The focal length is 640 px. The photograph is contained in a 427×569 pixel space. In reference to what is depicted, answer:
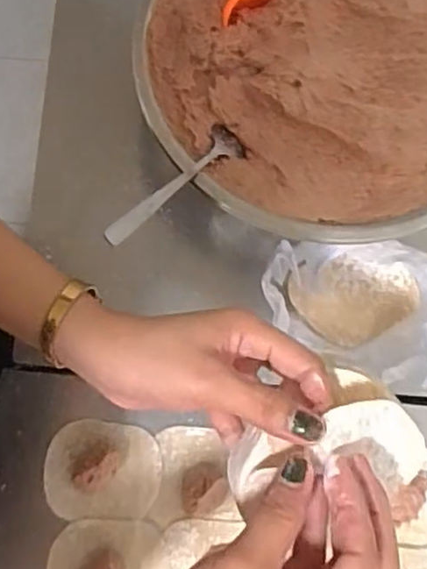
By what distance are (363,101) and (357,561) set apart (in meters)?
0.301

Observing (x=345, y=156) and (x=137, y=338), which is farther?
(x=345, y=156)

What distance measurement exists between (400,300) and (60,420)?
292 millimetres

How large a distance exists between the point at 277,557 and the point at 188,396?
7.5 cm

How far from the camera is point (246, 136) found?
470mm

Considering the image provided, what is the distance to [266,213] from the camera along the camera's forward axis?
46.5 cm

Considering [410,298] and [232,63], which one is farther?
[410,298]

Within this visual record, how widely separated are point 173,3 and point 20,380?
336 mm

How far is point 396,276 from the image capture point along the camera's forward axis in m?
0.554

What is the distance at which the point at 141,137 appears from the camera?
57.1cm

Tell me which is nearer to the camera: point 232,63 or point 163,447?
point 232,63

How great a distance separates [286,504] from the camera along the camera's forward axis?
313mm

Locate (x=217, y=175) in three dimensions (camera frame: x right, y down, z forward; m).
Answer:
(0.004, -0.079, 0.466)

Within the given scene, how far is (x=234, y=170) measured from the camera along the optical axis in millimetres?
468

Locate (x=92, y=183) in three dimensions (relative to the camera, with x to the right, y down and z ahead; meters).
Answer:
(-0.112, -0.093, 0.583)

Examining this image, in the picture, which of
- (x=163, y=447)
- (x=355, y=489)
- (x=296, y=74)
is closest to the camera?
(x=355, y=489)

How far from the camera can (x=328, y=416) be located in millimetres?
334

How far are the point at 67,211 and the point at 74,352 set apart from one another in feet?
0.888

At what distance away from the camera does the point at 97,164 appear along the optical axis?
22.84 inches

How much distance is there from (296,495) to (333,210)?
223 millimetres

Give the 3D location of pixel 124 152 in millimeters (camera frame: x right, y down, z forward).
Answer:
(-81, -120, 576)

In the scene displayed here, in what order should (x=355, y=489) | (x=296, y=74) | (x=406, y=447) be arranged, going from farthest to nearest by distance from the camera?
(x=296, y=74) > (x=406, y=447) > (x=355, y=489)

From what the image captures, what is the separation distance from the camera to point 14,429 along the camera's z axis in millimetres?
540
